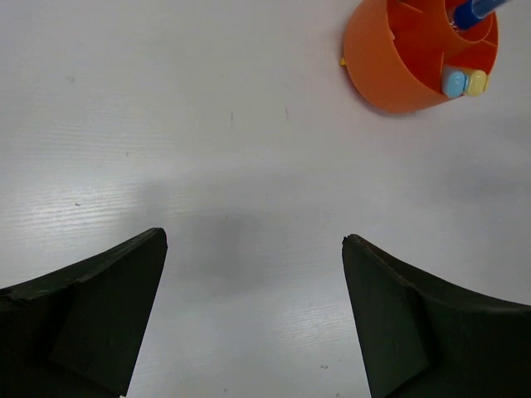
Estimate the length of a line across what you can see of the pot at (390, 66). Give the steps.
Actual size: about 16.2 cm
Edges: (343, 56), (496, 56)
Size in the image = 496 - 343 = 153 px
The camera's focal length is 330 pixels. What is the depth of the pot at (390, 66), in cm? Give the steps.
Distance = focal length * actual size / size in the image = 330 * 16.2 / 153 = 34.9 cm
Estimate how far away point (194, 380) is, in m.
0.330
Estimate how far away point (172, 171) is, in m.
0.326
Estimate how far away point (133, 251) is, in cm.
11.6
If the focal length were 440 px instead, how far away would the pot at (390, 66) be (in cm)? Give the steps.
Distance = focal length * actual size / size in the image = 440 * 16.2 / 153 = 46.6 cm
